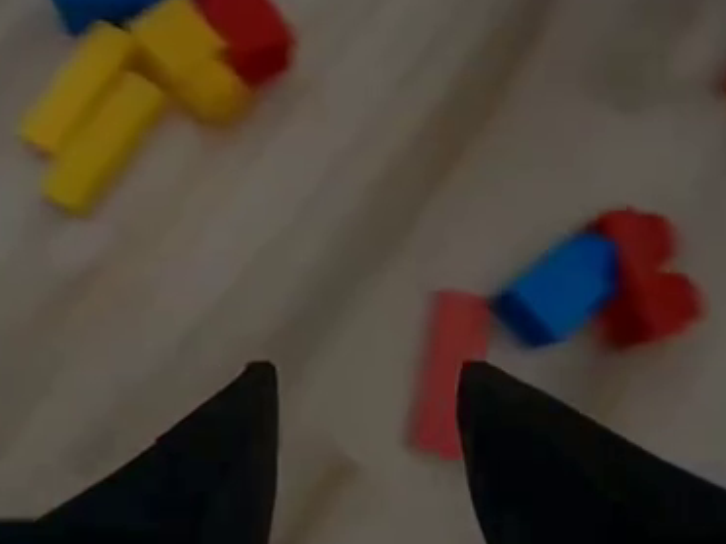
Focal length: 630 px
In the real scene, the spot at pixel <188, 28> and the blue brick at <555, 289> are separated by 21.3 cm, point to point.
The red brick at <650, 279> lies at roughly 30.0 cm from the camera.
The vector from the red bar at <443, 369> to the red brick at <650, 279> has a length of 10.4 cm.
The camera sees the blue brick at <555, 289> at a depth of 29.1 cm.
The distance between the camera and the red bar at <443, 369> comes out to 29.2 cm.
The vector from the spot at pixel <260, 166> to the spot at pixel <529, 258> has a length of 14.5 cm.
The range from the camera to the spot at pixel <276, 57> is 31.9 cm.
